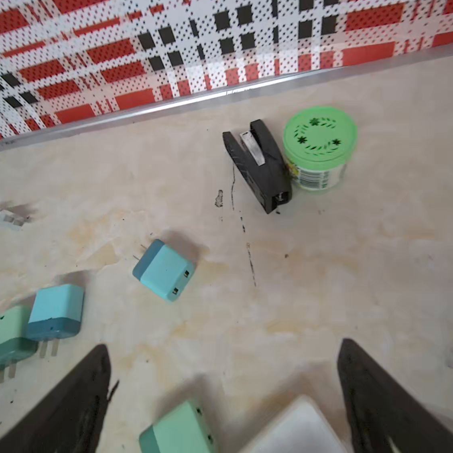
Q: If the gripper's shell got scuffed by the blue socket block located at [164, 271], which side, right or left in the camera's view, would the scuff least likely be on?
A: right
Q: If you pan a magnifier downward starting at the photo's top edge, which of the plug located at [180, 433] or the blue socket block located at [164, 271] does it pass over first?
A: the blue socket block
